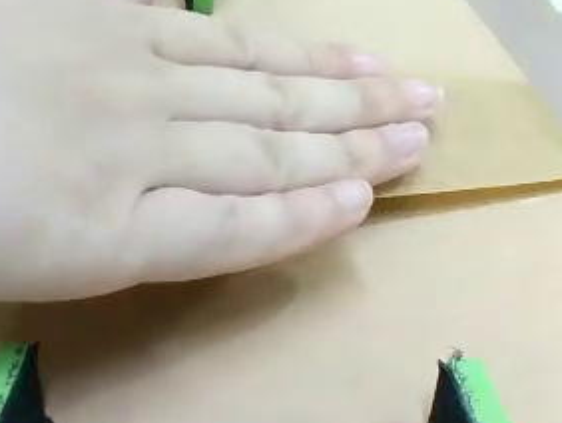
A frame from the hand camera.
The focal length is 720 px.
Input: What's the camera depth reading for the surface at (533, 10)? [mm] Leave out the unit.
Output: 460
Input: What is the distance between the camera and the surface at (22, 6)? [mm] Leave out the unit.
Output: 120
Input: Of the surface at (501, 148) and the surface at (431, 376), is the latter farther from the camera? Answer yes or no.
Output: No.
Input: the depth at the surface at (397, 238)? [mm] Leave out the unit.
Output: 181
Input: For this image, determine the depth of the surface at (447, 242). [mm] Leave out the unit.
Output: 182
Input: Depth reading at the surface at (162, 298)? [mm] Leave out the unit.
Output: 163
